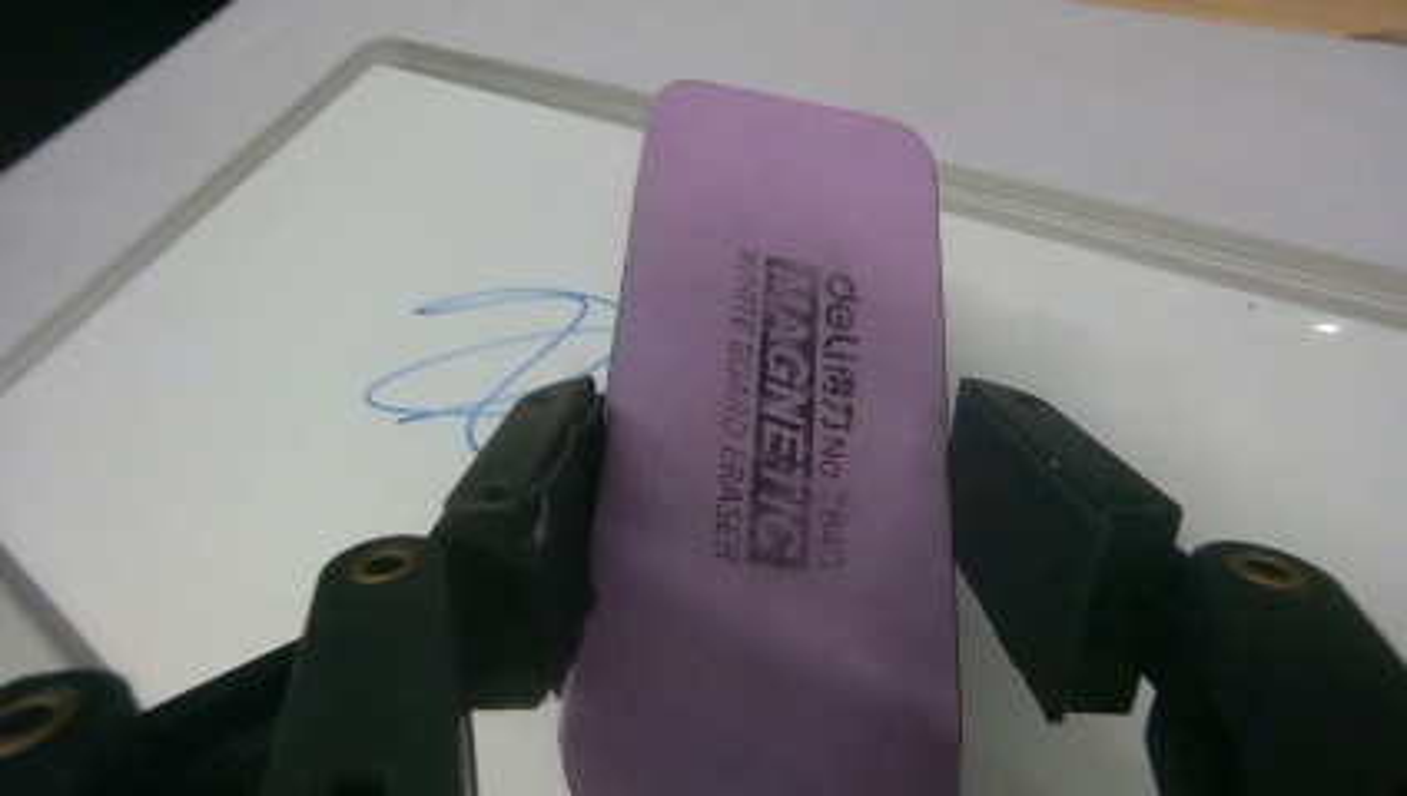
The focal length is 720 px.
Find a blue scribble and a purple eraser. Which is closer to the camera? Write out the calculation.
Blue scribble: pixel (572, 313), depth ≈ 22.7 cm
Purple eraser: pixel (764, 678), depth ≈ 8.3 cm
Compare the depths: 8.3 < 22.7
Answer: purple eraser
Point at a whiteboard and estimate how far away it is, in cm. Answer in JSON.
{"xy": [250, 416], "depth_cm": 23.5}
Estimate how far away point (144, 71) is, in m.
0.413
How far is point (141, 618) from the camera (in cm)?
20.4
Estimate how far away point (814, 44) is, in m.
0.283
